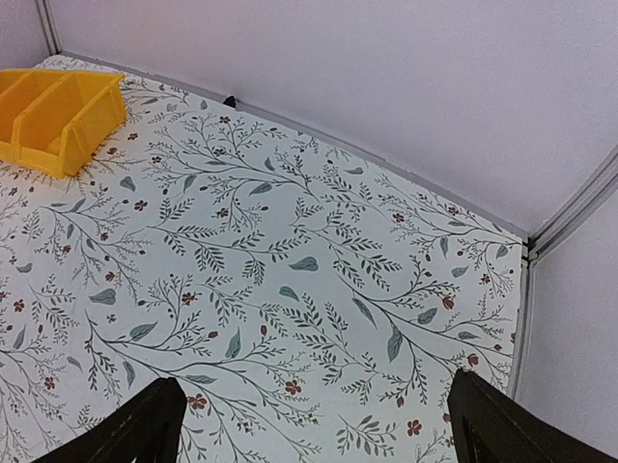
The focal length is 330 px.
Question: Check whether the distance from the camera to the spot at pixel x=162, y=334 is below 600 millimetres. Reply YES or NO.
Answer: YES

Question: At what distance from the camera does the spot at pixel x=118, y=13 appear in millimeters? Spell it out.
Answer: Four hundred seventy-five millimetres

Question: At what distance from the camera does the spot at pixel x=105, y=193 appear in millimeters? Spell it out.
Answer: Three hundred seventy-four millimetres

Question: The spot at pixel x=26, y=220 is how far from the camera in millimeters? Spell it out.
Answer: Three hundred thirty millimetres

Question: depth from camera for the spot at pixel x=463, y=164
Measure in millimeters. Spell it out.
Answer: Four hundred forty-one millimetres

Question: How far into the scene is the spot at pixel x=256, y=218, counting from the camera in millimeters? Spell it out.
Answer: Three hundred eighty-six millimetres

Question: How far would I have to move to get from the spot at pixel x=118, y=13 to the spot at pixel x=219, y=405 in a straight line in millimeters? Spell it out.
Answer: Six hundred ninety-one millimetres

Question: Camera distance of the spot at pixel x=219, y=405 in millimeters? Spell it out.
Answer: Two hundred sixty-four millimetres

